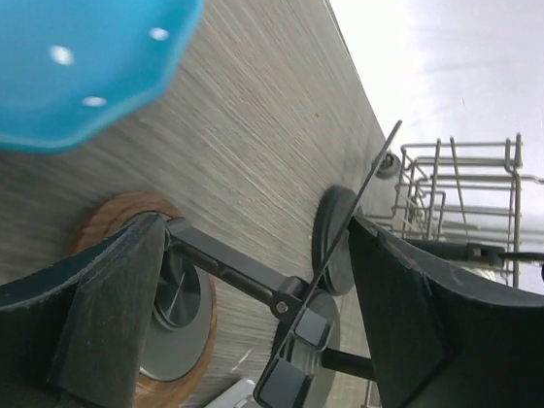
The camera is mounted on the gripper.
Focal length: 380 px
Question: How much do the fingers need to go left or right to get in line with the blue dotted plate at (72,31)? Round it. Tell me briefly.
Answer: Probably 7 cm to the left.

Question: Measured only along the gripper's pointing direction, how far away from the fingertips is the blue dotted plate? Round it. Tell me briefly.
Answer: The blue dotted plate is 5 cm ahead.

